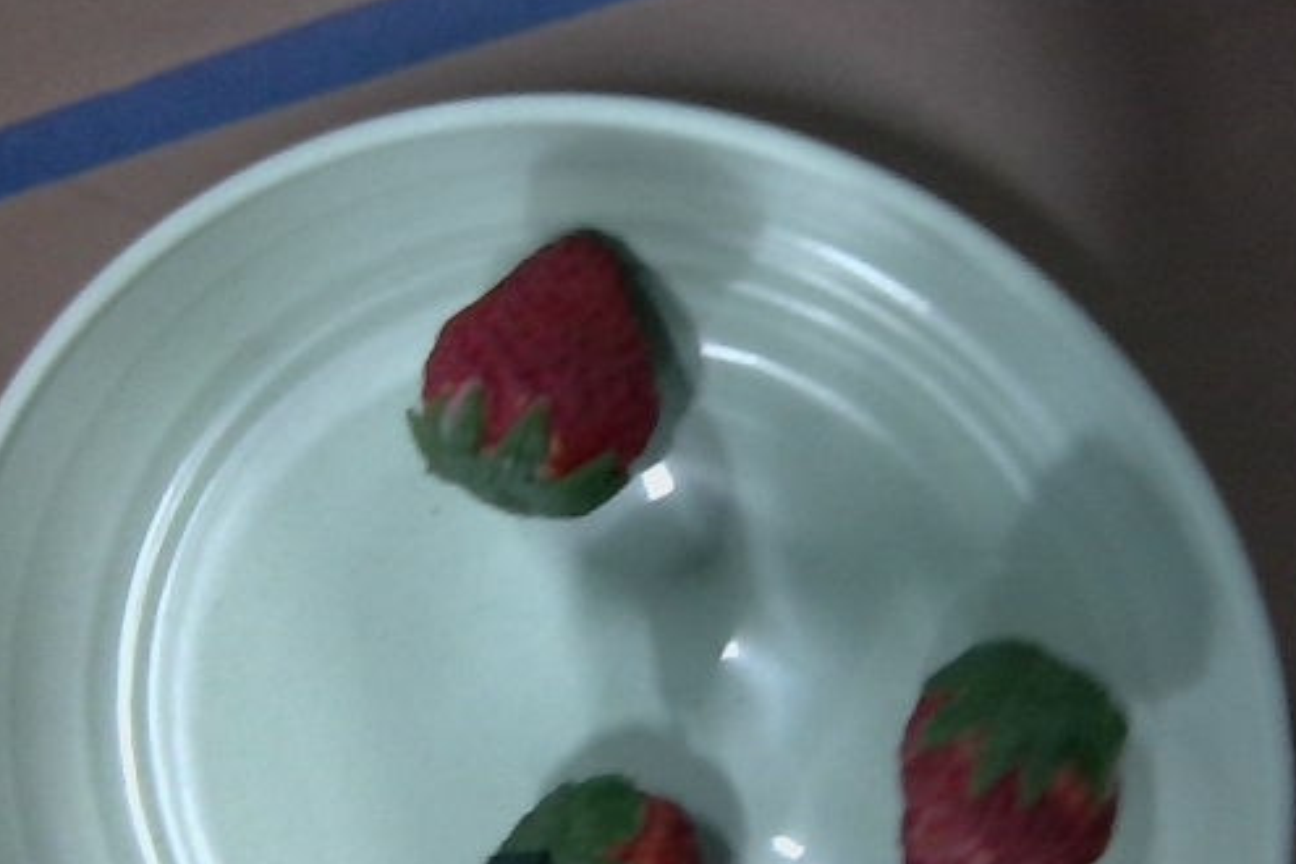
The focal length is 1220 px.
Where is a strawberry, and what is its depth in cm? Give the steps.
Position in the image: (1014, 737)
Opposite edges: (901, 776), (1114, 776)
Apparent span = 1114 - 901 = 213 px
True span: about 3.0 cm
Depth = focal length * true span / apparent span = 1220 * 3.0 / 213 = 17.2 cm
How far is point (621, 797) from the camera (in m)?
0.187
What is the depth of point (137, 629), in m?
0.187
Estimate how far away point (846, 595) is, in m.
0.183
